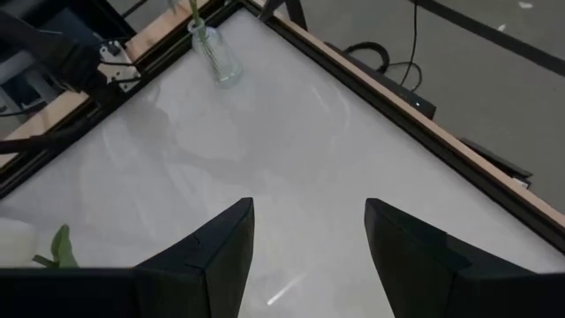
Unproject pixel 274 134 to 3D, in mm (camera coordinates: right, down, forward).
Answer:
(-17, -45, 510)

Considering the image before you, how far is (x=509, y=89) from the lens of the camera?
1251 mm

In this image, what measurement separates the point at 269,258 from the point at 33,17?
101.5 cm

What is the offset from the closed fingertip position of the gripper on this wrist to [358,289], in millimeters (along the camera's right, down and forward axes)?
(87, 151, 268)

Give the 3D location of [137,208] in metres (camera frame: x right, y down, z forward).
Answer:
(-0.271, 0.088, 0.528)

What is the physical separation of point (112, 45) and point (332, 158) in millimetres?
599

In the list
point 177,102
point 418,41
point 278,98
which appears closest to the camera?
point 278,98

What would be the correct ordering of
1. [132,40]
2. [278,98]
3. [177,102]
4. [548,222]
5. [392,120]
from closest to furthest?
[548,222]
[392,120]
[278,98]
[177,102]
[132,40]

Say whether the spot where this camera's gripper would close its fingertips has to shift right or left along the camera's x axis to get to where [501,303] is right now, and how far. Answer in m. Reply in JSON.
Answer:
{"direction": "right", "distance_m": 0.026}

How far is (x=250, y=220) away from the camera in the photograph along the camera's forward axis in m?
0.094

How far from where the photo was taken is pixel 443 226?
37.9 cm

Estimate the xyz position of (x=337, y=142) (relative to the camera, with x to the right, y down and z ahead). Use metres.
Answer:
(0.086, -0.028, 0.470)

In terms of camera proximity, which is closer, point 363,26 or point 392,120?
point 392,120

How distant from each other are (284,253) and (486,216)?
0.274 metres

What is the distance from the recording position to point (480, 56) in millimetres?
1348

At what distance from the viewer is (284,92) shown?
541 mm

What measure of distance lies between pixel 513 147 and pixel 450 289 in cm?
141.5

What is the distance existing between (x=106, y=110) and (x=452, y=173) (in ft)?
2.297

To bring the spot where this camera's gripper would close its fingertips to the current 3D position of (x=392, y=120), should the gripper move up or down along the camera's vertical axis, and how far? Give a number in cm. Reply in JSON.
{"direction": "up", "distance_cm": 8.1}

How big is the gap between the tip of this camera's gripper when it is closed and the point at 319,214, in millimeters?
331

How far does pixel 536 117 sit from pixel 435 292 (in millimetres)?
1512

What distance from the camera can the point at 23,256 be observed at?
0.180 metres

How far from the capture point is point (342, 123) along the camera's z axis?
0.482m

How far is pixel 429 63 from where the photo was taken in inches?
55.27

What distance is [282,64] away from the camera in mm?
572

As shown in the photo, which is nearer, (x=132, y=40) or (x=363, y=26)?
(x=132, y=40)

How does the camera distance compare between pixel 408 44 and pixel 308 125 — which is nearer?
pixel 308 125
